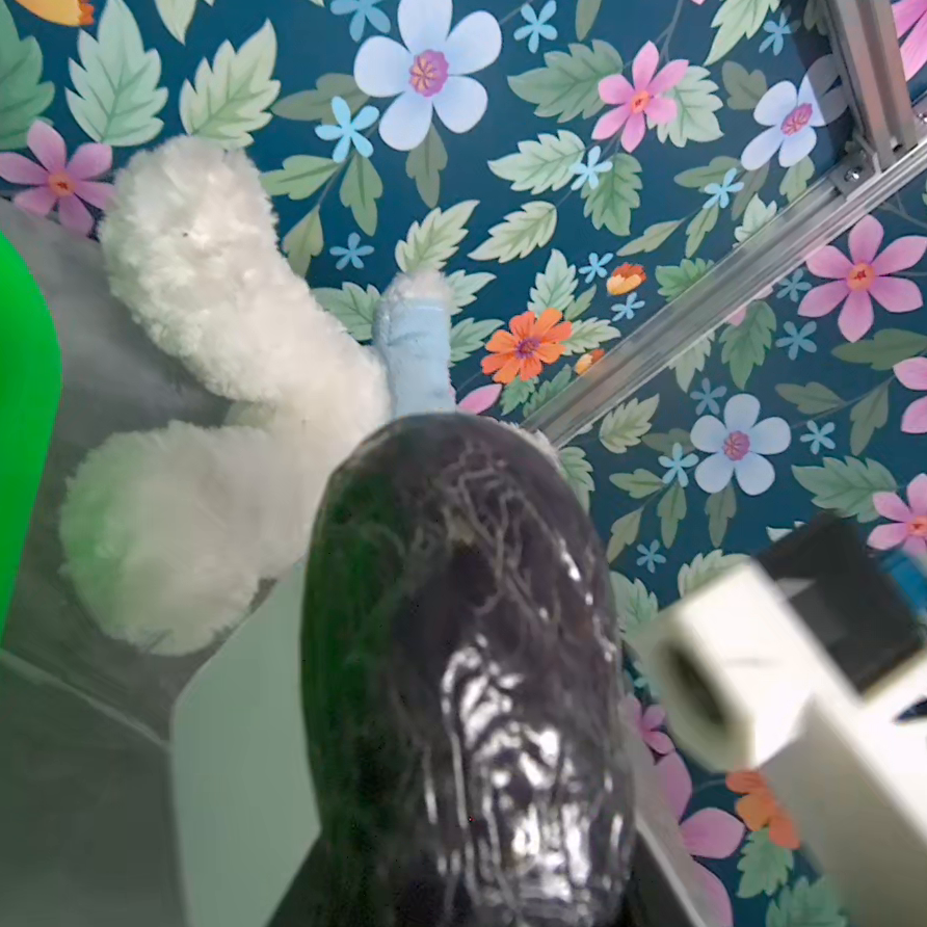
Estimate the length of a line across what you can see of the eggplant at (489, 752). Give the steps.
Real span ≈ 3.4 cm
Opposite edges: (308, 764), (621, 745)
Span in pixels = √((621 − 308)² + (764 − 745)²) = 314 px
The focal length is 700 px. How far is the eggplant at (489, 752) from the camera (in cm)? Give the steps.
Depth = focal length × real span ÷ span in pixels = 700 × 3.4 ÷ 314 = 7.6 cm
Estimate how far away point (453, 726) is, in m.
0.069
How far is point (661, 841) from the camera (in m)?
0.518
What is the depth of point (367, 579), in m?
0.074
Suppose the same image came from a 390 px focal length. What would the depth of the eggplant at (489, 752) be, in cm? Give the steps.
Depth = focal length × real span ÷ span in pixels = 390 × 3.4 ÷ 314 = 4.2 cm
